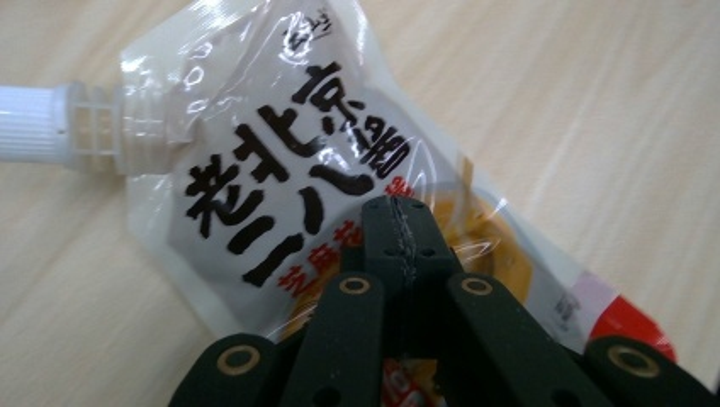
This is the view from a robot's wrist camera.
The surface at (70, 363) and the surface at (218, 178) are 7.0 cm apart.
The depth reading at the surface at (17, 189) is 10.6 cm.
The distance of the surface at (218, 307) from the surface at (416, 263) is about 5.5 cm.
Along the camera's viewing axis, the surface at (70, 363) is 10.0 cm out.
